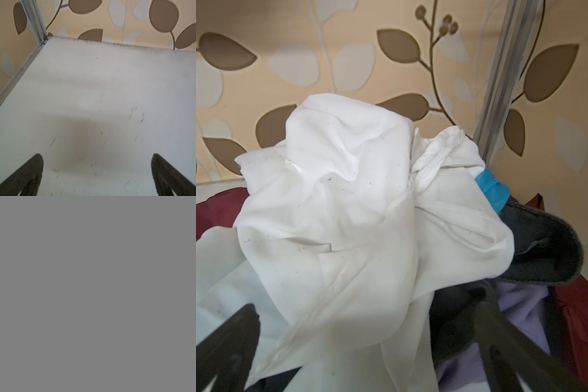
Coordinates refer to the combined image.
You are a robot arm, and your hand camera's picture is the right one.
> Please check if the fingers are aligned to the white cloth located at 344,203 within 3.5 centimetres.
[A] No
[B] Yes
B
> How much farther forward along the approach axis is the white cloth located at 344,203 than the fingertips?
[A] 5 centimetres
[B] 10 centimetres
B
